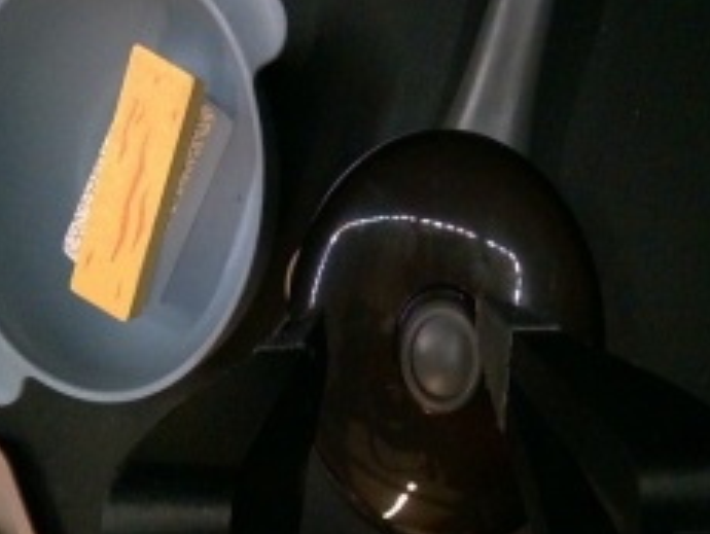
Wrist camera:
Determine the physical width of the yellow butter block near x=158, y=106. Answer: around 1.1 inches
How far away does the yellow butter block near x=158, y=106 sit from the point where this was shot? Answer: around 6.9 inches
